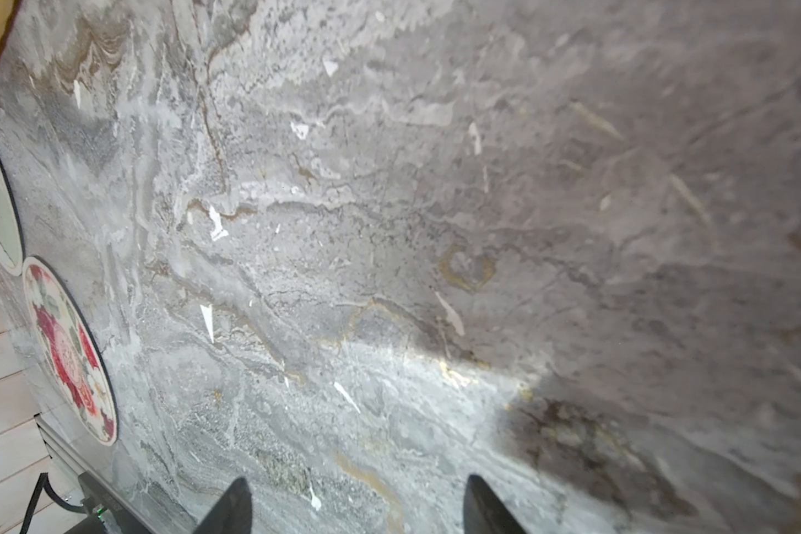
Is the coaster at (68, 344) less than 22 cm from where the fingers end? No.
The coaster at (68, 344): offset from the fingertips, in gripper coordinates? 27.5 cm to the left, 10.7 cm down and 21.9 cm forward.
